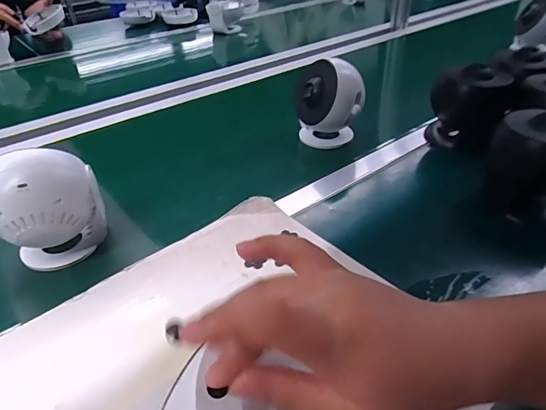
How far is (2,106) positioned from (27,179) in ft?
3.074

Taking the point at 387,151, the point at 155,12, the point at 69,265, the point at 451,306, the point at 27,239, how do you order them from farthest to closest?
1. the point at 155,12
2. the point at 387,151
3. the point at 69,265
4. the point at 27,239
5. the point at 451,306

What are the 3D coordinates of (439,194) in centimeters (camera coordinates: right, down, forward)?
(22.6, -1.4, 55.6)

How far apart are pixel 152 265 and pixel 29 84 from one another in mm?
988

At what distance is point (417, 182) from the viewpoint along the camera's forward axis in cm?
58.6

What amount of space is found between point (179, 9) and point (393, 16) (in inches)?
29.66

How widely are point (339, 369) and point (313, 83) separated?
22.15 inches

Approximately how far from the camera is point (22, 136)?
73.7cm

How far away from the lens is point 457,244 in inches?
19.73

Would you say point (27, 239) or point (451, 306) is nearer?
point (451, 306)

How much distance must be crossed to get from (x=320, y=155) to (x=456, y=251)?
337mm

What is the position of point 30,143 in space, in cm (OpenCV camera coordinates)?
(-43.8, -11.2, 73.9)

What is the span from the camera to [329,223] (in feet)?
1.727

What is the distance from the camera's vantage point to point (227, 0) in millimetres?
1325

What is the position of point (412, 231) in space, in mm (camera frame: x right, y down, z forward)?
(175, 34, 516)

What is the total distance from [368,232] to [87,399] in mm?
345

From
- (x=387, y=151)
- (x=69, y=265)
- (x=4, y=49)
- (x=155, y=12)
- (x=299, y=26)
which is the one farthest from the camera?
(x=299, y=26)

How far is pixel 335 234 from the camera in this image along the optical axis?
0.502 meters

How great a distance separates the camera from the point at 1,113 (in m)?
1.170

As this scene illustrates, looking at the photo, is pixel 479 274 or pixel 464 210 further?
pixel 464 210

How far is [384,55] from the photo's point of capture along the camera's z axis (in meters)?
1.410

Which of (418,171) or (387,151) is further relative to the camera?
(387,151)

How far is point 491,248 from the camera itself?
497 millimetres
